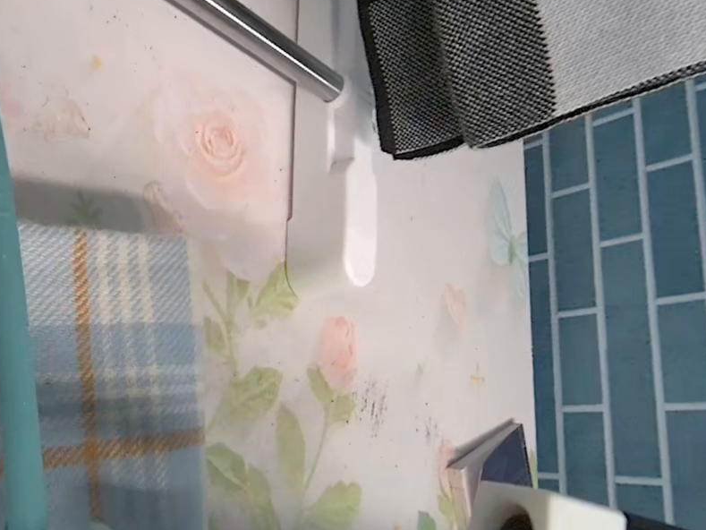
Question: which is nearer, the spot at (463, 377) or the spot at (312, 32)
Answer in a sentence.
Answer: The spot at (312, 32) is the nearer one.

Question: Tell me the distance from the camera to the spot at (225, 93). Answer in a sentence.
Answer: It's 14.3 inches away.

Question: How big is the depth gap between the spot at (643, 401) and the spot at (506, 137)? Tell me briefly.
Answer: Something like 14.8 inches.

Question: is the spot at (504, 99) nearer to camera compared to the spot at (424, 505)
(Y/N)
Answer: Y

Question: What's the spatial distance between the spot at (506, 137) and the spot at (312, 32)? Answer in a sentence.
Answer: It comes to 6.8 inches.

